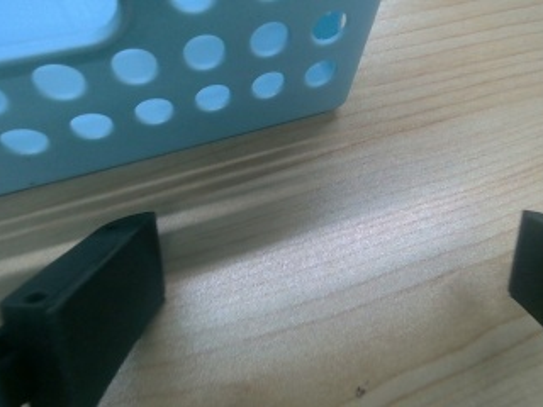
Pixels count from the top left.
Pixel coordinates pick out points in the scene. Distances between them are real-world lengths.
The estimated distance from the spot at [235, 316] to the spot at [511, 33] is 16.2 centimeters.
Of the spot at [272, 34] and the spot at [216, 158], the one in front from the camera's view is the spot at [272, 34].
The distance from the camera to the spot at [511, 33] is 15.1 centimeters.
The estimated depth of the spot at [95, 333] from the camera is 6.6 centimeters.
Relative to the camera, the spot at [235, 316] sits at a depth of 10.4 centimeters.
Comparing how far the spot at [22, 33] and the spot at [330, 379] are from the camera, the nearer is the spot at [330, 379].
